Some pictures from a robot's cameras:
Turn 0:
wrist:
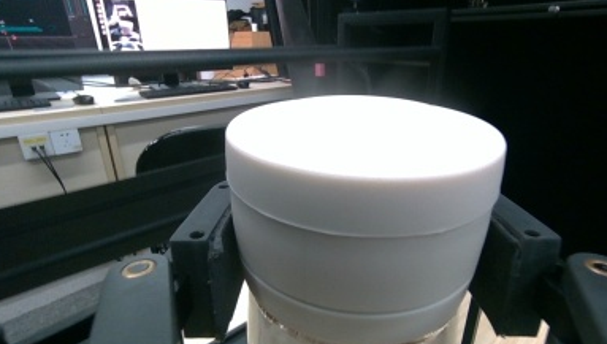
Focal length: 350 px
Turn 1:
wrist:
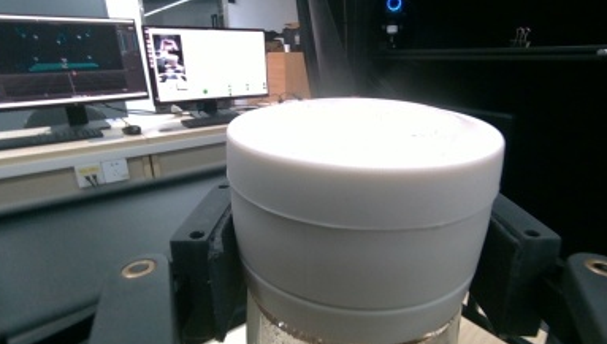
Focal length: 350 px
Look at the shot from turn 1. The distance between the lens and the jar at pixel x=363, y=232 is 5.7 cm.
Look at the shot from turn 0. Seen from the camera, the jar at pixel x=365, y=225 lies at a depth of 5.6 cm.
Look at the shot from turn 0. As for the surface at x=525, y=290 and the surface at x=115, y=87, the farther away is the surface at x=115, y=87.
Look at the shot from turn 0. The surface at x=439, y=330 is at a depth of 7.1 cm.
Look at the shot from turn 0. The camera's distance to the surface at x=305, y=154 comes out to 6.1 cm.
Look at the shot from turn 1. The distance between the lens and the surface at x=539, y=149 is 109.9 cm.
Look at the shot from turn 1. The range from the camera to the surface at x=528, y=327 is 7.3 cm.
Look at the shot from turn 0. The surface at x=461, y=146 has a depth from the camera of 6.5 cm.
